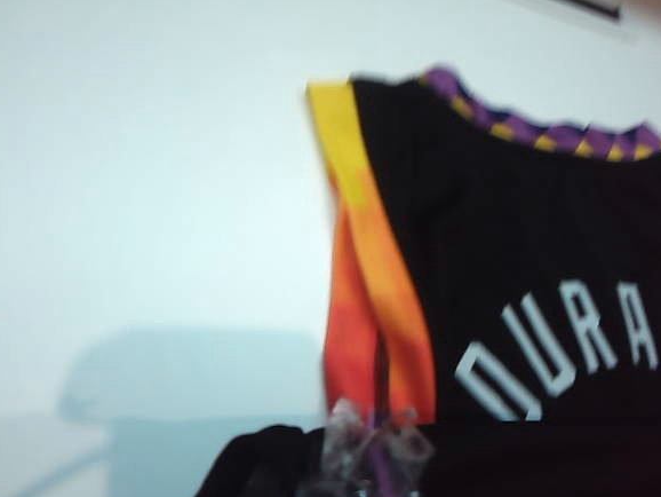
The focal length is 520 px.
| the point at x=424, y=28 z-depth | 297 millimeters |
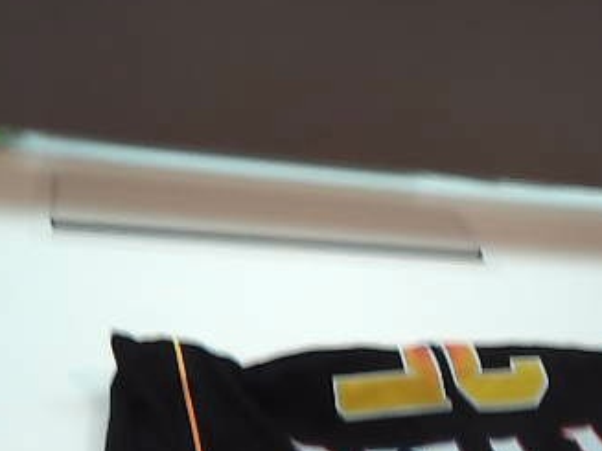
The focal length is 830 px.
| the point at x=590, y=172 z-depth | 877 millimeters |
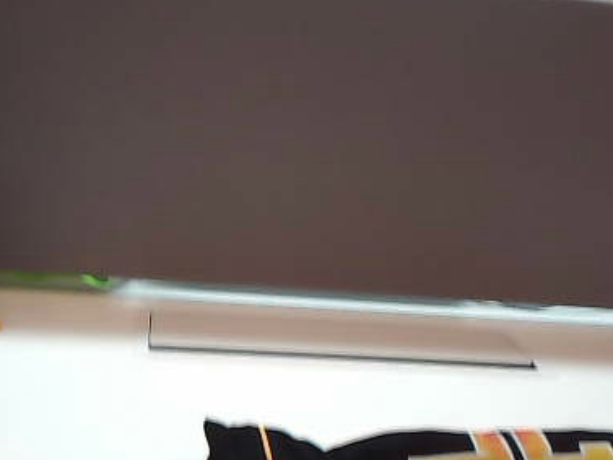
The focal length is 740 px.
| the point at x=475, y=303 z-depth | 859 millimeters |
